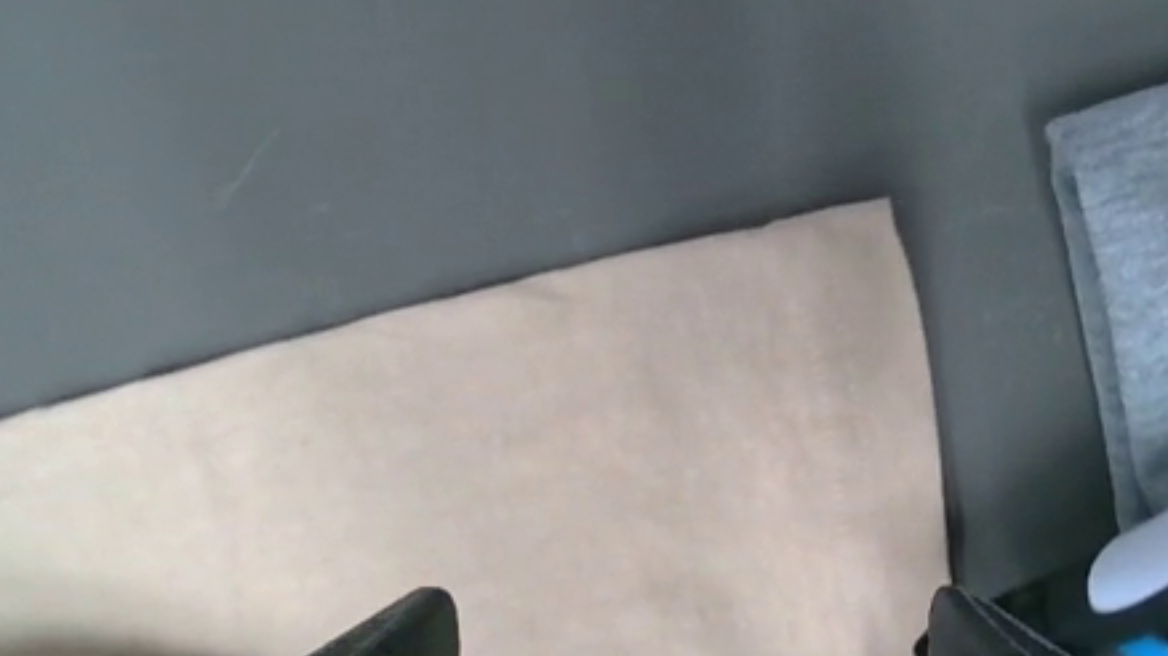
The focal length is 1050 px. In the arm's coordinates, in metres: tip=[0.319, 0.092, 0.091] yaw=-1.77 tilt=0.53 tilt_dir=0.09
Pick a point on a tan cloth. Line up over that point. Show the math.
Tan cloth: pixel (654, 460)
Spot straight below the gripper: (757, 431)
Gap right in the picture ≈ -0.023 m
Gap up in the picture ≈ -0.009 m
Picture right, in the arm's axes = (cos(yaw), sin(yaw)) = (cos(-1.77), sin(-1.77)) = (-0.198, -0.980)
Picture up, in the arm's axes = (-sin(yaw), cos(yaw)) = (0.980, -0.198)
Move = gap right · picture right + gap up · picture up = -0.023 · (-0.198, -0.980) + (-0.009) · (0.980, -0.198) = (-0.004, 0.024) m
Target = tip + move = (0.319, 0.092) + (-0.004, 0.024) = (0.315, 0.116) m
Length of the move = √((-0.004)² + 0.024²) = 0.024 m
Lined up before moving (within 0.02 m)? 0.024 ≥ 0.02, so no
